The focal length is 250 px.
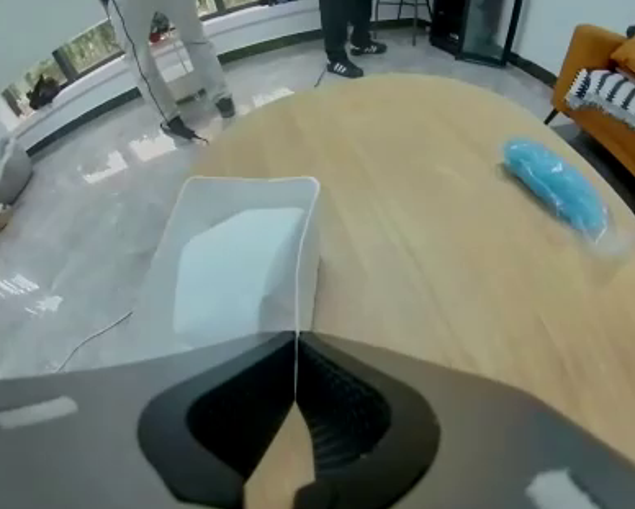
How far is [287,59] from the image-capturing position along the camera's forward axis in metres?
1.51

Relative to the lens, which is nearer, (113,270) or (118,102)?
(113,270)

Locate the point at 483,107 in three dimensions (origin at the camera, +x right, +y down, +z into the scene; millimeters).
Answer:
(236, -194, 271)

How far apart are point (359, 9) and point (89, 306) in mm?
2080

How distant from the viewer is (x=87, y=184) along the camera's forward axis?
104.0cm

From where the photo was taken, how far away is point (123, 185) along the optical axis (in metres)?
0.97

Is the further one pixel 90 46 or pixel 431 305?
pixel 90 46

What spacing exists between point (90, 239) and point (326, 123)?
1136mm

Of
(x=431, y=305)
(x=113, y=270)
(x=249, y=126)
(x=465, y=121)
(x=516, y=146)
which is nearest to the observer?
(x=431, y=305)

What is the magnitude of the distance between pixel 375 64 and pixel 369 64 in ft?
0.14

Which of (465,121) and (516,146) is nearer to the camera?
(516,146)

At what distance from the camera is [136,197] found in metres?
0.92

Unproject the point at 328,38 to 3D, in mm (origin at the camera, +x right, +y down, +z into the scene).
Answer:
(85, -1250, 1114)

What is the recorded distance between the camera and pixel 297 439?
0.454 ft

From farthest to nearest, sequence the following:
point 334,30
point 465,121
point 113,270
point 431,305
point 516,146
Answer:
point 334,30, point 113,270, point 465,121, point 516,146, point 431,305

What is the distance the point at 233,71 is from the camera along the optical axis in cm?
152.5

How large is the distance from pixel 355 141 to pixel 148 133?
156.8 centimetres

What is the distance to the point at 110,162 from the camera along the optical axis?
43.67 inches

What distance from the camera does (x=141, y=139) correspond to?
1181 mm

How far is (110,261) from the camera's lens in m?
0.76

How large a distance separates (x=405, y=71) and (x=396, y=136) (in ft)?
4.71

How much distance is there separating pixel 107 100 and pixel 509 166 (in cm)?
277.3

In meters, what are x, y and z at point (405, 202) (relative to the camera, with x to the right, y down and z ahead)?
(0.079, -0.045, 0.212)
